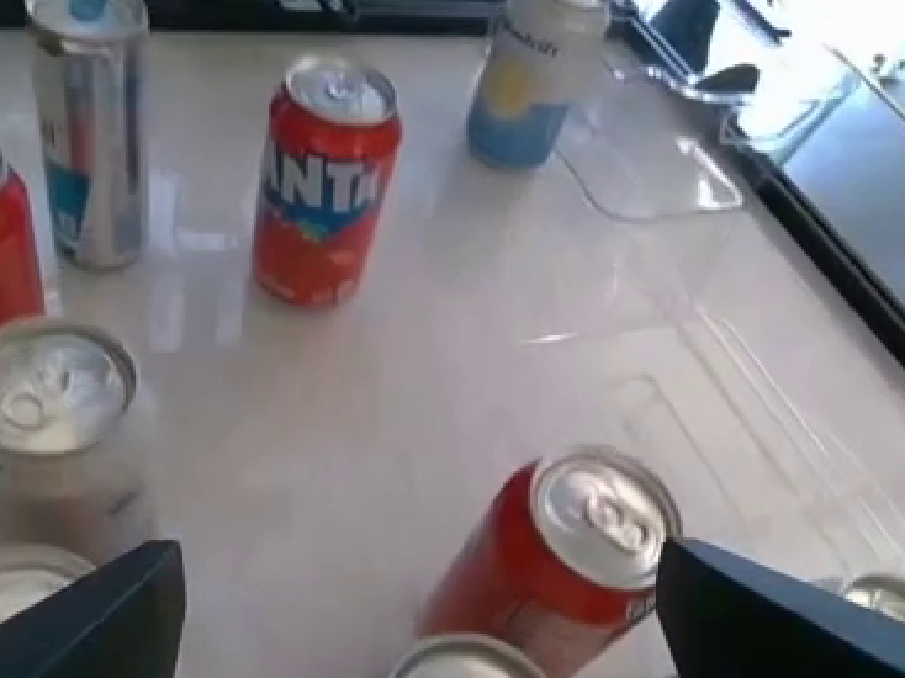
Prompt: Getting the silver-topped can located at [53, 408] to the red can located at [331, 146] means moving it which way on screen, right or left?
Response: right

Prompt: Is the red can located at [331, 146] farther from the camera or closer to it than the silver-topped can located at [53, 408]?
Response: farther

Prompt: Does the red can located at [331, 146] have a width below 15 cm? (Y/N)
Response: Y

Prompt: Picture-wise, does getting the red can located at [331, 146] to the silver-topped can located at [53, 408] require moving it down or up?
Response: down

